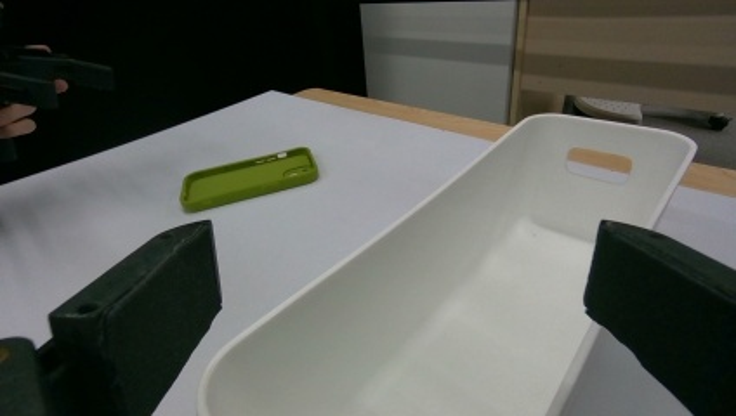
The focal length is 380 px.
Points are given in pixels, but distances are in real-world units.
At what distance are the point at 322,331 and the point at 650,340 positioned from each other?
12.6 cm

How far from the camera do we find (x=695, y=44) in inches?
42.24

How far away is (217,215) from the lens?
0.385m

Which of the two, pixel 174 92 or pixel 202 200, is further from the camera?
pixel 174 92

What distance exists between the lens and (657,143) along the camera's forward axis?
230 millimetres

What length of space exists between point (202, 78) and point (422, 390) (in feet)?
3.943

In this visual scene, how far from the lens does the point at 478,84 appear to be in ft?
5.059

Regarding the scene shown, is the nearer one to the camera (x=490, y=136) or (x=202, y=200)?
(x=202, y=200)

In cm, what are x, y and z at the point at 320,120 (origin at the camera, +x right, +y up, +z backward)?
(-7.2, 13.3, -57.9)

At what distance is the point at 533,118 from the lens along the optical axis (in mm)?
268

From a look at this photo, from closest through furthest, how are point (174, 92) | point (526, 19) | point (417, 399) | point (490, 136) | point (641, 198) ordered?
1. point (417, 399)
2. point (641, 198)
3. point (490, 136)
4. point (174, 92)
5. point (526, 19)

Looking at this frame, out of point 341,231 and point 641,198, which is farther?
point 341,231

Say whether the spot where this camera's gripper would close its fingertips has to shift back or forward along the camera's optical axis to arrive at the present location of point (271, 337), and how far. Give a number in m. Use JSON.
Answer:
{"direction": "forward", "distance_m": 0.033}

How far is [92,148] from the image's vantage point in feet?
3.267

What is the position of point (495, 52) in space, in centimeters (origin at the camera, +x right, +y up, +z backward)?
(49.0, 59.1, -143.5)

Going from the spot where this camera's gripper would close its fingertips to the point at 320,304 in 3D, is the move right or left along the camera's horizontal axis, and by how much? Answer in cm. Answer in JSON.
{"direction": "left", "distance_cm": 2.9}

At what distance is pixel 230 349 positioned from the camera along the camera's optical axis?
0.434ft

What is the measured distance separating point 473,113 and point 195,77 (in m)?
1.091

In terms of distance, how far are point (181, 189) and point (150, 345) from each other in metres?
0.420

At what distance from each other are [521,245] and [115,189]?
18.30 inches

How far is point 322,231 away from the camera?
1.122 feet

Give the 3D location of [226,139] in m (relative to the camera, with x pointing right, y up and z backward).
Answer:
(-0.209, 0.101, -0.559)

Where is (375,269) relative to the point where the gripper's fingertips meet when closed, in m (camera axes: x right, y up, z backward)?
(-0.005, -0.023, -0.069)

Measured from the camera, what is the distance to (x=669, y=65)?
1.134 metres

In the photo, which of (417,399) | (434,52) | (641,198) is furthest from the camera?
(434,52)

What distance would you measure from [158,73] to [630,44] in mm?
1427

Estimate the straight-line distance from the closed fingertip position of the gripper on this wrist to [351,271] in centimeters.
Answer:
6.2
